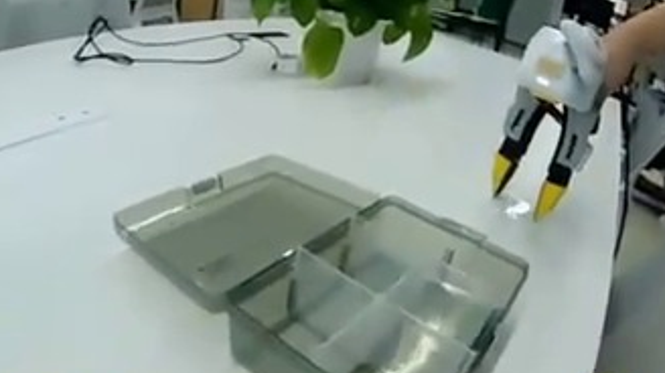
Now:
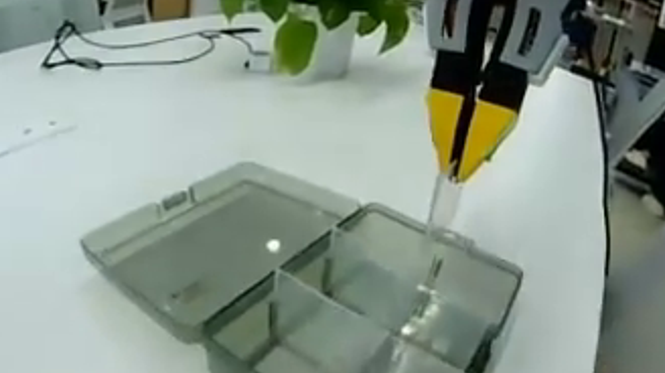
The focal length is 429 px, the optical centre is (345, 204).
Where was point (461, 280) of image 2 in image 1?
[470, 269]
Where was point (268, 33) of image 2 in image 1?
[296, 37]
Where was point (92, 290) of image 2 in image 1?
[121, 265]
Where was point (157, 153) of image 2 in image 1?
[186, 144]
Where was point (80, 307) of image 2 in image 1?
[109, 278]
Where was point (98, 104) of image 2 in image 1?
[129, 97]
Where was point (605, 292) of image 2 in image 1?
[611, 295]
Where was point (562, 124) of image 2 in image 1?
hidden
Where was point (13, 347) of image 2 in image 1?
[41, 312]
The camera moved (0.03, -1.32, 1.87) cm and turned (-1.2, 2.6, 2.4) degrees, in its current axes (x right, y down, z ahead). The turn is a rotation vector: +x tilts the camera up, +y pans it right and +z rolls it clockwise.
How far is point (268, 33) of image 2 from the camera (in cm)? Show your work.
Match in image 1: (296, 37)
Lens distortion: too large to triangulate
Depth by eye: about 101.7 cm
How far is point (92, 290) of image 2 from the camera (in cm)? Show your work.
Match in image 1: (121, 265)
Lens distortion: too large to triangulate
Depth by eye: about 23.8 cm
